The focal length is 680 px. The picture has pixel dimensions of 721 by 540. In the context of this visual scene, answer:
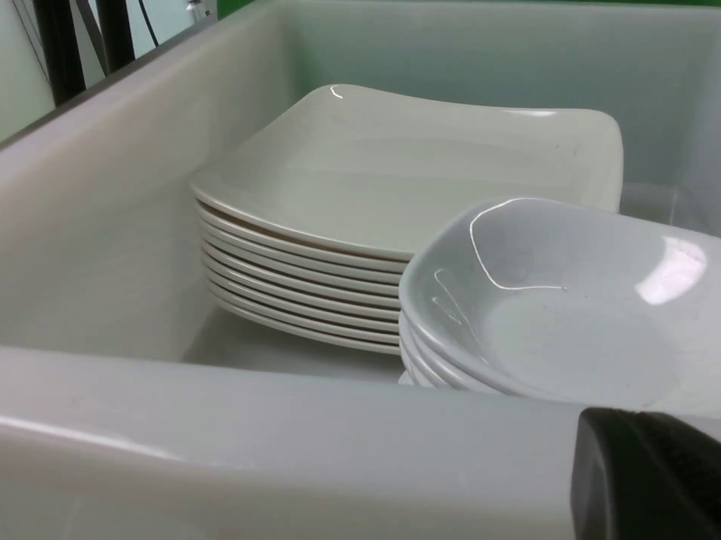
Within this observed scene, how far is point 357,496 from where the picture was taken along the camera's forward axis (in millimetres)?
124

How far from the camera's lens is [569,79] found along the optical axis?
573 millimetres

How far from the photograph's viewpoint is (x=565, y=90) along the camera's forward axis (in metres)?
0.577

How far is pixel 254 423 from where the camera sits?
5.51 inches

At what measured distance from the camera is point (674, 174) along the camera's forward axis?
59.1 cm

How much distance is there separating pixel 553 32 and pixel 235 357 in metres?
0.373

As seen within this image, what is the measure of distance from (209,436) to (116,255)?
0.232 metres

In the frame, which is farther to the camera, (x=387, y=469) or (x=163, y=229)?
(x=163, y=229)

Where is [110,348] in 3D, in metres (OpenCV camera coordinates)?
(-0.125, 0.039, 0.343)

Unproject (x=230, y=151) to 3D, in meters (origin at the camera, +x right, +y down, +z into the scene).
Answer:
(-0.090, -0.083, 0.475)

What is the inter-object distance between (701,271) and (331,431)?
171 millimetres

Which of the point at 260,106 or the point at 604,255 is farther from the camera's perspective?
the point at 260,106

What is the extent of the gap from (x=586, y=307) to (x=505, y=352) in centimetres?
4.4

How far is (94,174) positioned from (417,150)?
23.3 cm

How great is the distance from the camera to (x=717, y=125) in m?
0.525

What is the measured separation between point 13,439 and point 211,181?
0.877 feet

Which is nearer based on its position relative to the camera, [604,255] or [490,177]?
[604,255]

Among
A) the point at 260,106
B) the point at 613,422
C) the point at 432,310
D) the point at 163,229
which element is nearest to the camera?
the point at 613,422

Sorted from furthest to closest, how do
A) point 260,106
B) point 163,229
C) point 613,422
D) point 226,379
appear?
point 260,106 → point 163,229 → point 226,379 → point 613,422

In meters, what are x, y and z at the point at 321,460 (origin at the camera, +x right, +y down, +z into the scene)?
(-0.008, 0.037, 0.130)

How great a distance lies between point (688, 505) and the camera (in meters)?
0.085

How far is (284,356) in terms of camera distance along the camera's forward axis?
0.399 metres

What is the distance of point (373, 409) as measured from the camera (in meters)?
0.141
